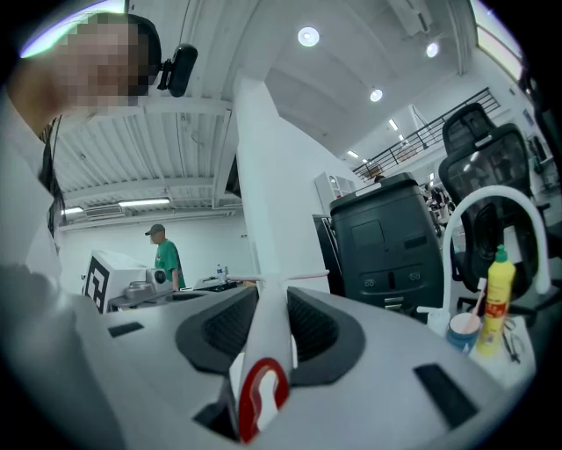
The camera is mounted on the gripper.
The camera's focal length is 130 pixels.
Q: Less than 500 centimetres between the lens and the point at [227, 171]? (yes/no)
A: Yes
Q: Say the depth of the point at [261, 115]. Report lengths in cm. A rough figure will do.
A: 72
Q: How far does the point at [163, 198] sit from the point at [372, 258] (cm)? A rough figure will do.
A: 343
